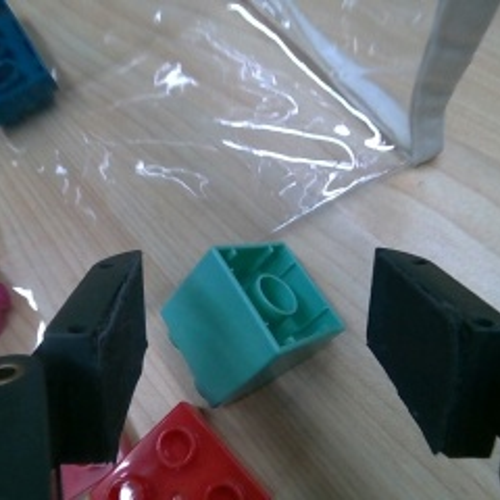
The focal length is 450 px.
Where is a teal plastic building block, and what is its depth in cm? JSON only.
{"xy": [248, 317], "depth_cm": 10.6}
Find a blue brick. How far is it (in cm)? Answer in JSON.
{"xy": [7, 82], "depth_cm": 16.9}
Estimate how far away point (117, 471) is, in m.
0.10
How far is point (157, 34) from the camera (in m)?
0.19
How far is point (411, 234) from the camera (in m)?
0.14
